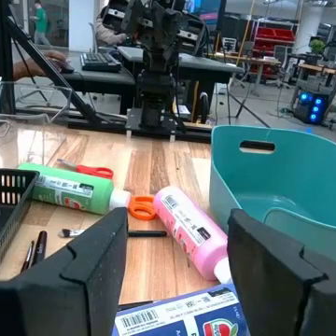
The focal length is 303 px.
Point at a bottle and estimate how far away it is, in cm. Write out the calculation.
Position in the image: (188, 228)
Edge pixels: (182, 245), (213, 221)
Size in the image = sqrt((213 - 182)^2 + (245 - 221)^2) = 39 px
Actual size ≈ 4.5 cm
Distance from the camera = focal length * actual size / size in the image = 303 * 4.5 / 39 = 35.0 cm
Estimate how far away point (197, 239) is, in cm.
32.9
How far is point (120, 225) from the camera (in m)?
0.088
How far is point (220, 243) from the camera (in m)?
0.320
